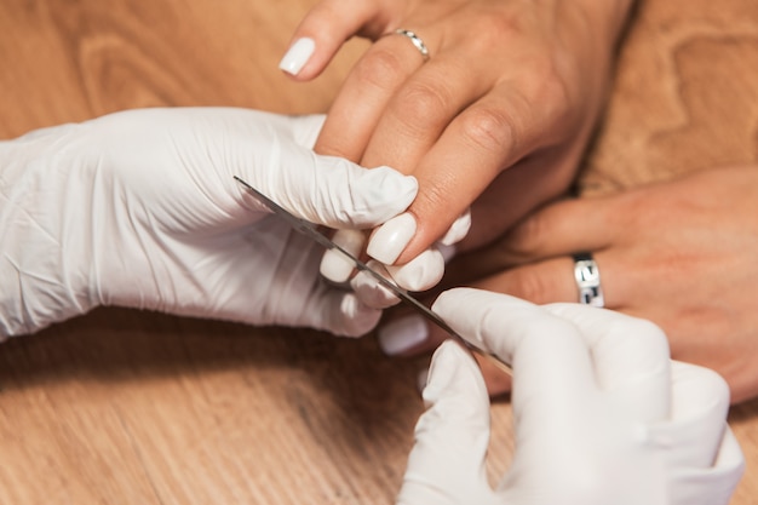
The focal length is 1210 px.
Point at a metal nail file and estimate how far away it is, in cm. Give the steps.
Location: (362, 265)
Opposite edges: (234, 176), (510, 372)
Span in the image = sqrt((510 - 234)^2 + (372 - 176)^2) = 339 px
Actual span ≈ 9.2 cm
Distance = focal length * actual span / span in the image = 1210 * 9.2 / 339 = 32.8 cm
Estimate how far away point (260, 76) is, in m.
0.413
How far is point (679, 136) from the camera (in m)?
0.416
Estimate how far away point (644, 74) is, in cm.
42.6
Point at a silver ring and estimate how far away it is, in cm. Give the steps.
Location: (587, 280)
Opposite edges: (580, 253), (595, 305)
Span in the image = sqrt((595 - 580)^2 + (305 - 253)^2) = 54 px
Actual span ≈ 1.7 cm
Distance = focal length * actual span / span in the image = 1210 * 1.7 / 54 = 38.1 cm
